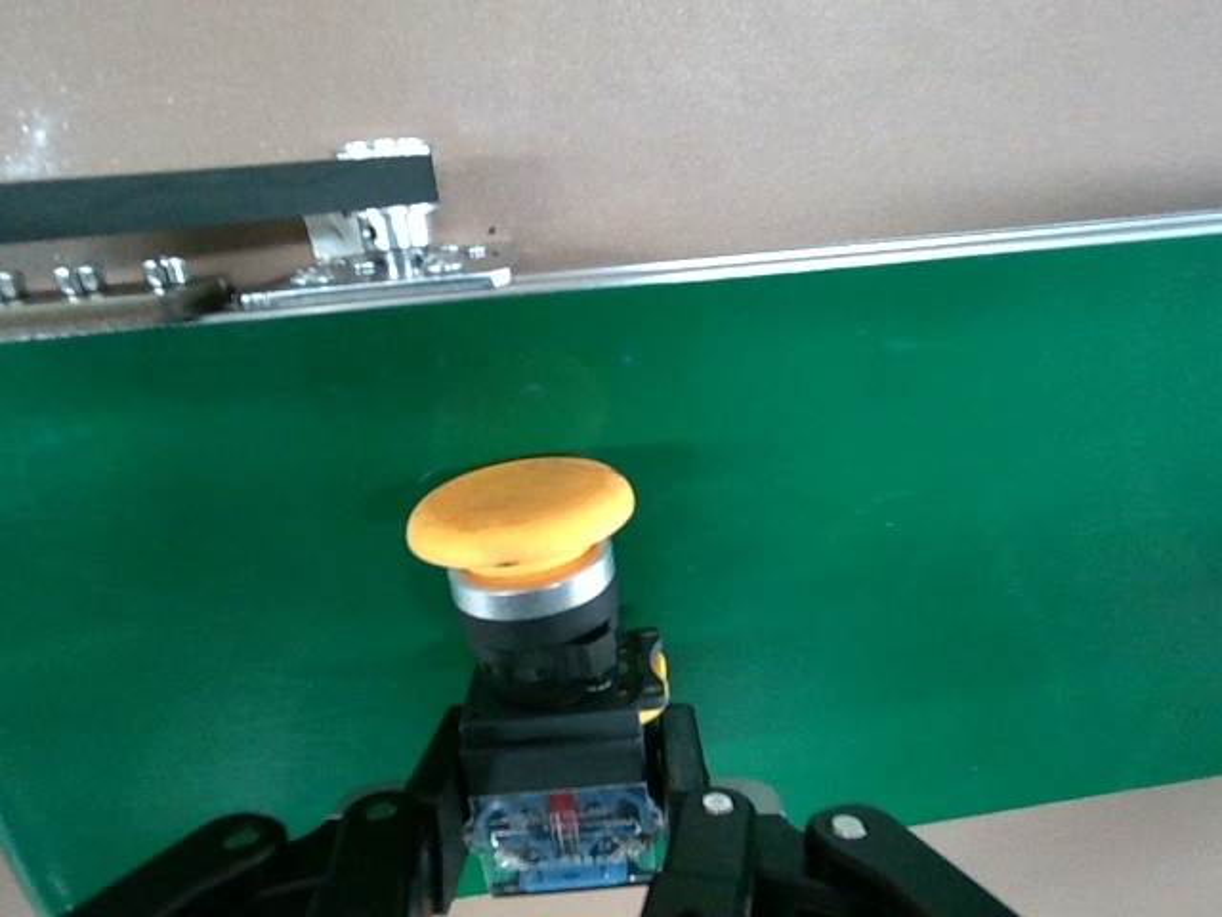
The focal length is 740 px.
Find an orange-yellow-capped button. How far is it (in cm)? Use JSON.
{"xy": [520, 520], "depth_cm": 11.3}
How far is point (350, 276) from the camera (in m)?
0.15
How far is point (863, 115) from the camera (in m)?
0.20
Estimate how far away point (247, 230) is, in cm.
18.5
